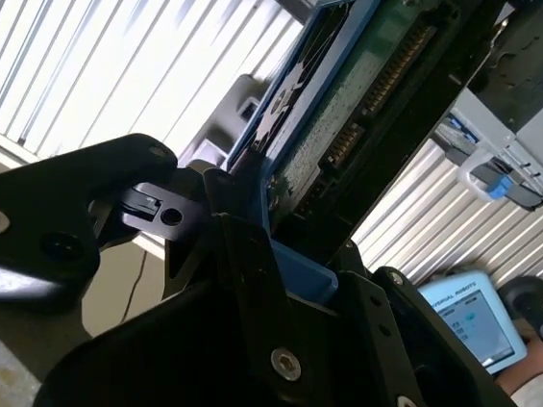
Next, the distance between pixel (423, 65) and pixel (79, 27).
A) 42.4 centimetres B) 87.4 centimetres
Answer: A
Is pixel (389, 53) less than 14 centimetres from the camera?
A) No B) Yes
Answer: B
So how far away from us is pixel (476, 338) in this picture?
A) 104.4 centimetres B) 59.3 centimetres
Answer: B
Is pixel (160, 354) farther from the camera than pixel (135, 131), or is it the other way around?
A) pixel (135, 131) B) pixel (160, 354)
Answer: A
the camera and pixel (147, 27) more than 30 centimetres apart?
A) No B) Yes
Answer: B
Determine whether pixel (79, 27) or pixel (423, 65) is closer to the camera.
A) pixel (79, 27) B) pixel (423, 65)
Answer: B
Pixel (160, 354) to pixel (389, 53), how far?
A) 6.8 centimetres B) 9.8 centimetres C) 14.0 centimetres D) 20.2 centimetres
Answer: B
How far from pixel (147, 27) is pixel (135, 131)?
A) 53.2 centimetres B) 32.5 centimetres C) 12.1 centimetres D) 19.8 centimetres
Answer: C
